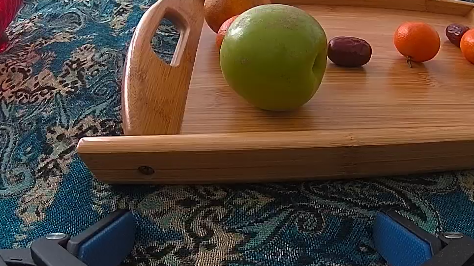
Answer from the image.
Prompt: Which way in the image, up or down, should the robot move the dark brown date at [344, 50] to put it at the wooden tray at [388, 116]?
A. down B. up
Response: A

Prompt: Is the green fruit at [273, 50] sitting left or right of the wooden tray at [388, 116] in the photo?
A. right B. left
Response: B

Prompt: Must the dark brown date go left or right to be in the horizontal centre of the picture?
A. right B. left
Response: B

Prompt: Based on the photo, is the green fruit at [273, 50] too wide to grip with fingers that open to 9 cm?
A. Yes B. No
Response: B

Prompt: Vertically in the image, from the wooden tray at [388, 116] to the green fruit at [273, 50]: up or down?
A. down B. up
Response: B

